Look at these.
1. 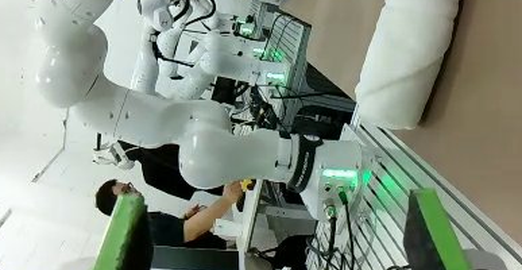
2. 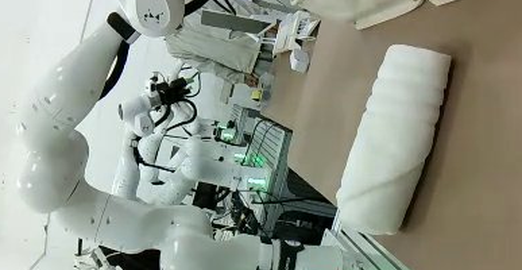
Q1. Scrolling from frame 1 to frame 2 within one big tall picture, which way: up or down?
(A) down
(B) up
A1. (B)

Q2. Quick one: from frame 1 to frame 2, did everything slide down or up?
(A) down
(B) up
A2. (A)

